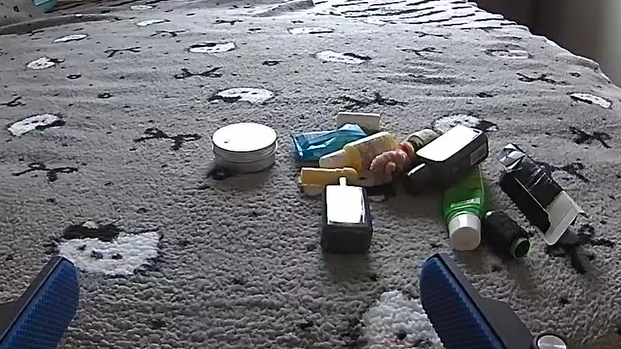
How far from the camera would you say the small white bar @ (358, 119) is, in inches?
19.8

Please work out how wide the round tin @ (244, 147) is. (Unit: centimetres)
6.7

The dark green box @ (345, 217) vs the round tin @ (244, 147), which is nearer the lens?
dark green box

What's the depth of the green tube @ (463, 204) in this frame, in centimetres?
34.0

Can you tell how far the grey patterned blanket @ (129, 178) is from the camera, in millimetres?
426

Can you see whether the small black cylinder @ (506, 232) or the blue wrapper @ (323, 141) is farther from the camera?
blue wrapper

